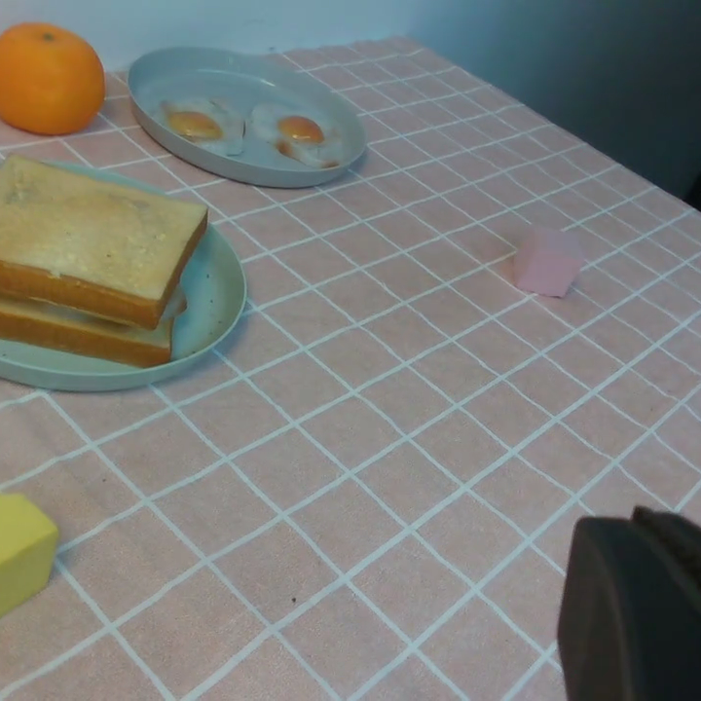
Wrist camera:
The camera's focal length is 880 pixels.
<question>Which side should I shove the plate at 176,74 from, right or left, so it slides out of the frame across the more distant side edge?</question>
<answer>left</answer>
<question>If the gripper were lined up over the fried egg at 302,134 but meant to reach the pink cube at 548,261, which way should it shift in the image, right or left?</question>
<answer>right</answer>
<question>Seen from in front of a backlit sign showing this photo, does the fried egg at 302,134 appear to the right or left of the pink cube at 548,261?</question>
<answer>left</answer>
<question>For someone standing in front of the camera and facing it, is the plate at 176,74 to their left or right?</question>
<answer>right</answer>
